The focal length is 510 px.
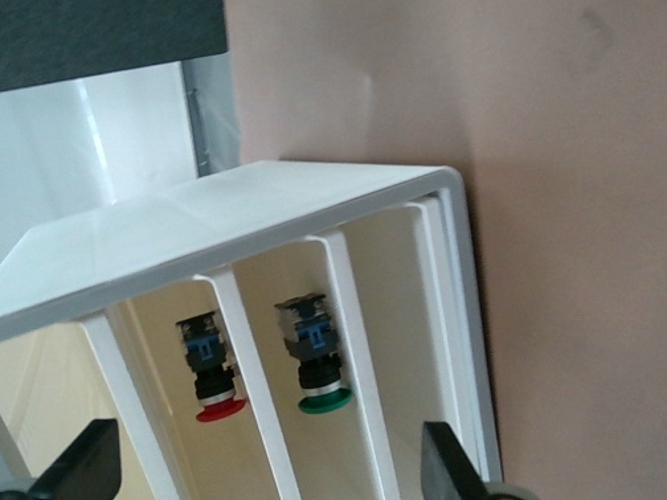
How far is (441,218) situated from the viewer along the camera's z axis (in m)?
0.321

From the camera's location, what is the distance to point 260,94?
0.615 m

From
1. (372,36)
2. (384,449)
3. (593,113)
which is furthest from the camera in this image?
(372,36)

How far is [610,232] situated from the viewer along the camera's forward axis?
0.244m

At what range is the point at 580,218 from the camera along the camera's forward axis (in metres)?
0.257

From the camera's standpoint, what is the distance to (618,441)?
0.276 metres

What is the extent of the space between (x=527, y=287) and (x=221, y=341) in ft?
0.678

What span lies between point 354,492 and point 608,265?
25.7 cm

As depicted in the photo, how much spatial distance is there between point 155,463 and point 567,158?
26.0cm

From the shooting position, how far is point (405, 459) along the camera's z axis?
42.4cm

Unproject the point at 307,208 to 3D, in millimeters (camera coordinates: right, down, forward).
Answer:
(-14, -23, 282)

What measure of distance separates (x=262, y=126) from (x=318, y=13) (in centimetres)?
22.4

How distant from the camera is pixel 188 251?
251 mm

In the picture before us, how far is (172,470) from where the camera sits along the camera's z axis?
0.893 ft

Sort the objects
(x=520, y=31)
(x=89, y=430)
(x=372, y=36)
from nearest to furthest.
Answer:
(x=89, y=430) < (x=520, y=31) < (x=372, y=36)

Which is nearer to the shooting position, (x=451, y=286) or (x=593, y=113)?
(x=593, y=113)

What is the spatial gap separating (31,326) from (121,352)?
0.044 meters

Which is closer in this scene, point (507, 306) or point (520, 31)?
point (520, 31)

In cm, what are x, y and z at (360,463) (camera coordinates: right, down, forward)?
(1.9, 15.3, 36.7)

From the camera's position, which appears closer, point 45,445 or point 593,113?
point 593,113

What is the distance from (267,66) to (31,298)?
401 millimetres

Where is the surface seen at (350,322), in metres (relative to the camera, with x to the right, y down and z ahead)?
(0.009, 0.043, 0.307)

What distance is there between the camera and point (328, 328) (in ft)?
1.140
